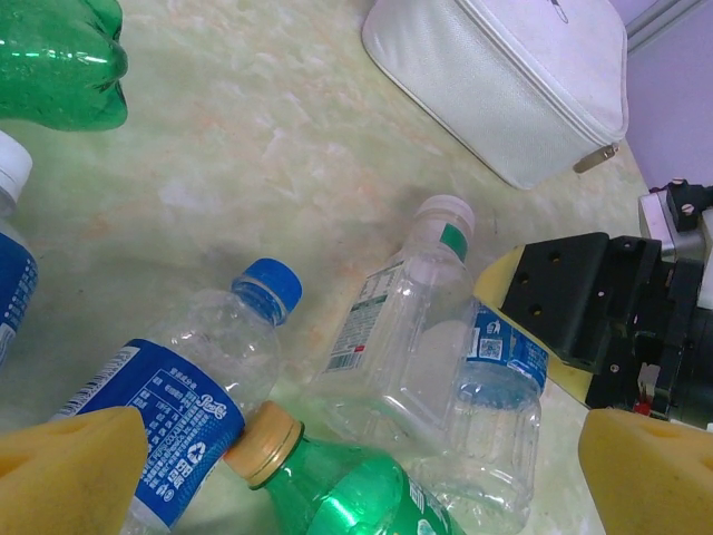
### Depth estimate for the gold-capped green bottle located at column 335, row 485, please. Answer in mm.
Roughly 171 millimetres.

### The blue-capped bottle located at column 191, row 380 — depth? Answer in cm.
The camera is 15.2 centimetres from the blue-capped bottle located at column 191, row 380.

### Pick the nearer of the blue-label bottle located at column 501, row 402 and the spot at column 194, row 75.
The blue-label bottle located at column 501, row 402 is closer to the camera.

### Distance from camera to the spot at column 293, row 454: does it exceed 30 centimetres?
no

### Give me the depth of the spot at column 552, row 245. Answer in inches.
Estimated at 8.2 inches.

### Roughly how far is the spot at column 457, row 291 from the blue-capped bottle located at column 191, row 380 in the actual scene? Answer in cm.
It's about 14.4 centimetres.

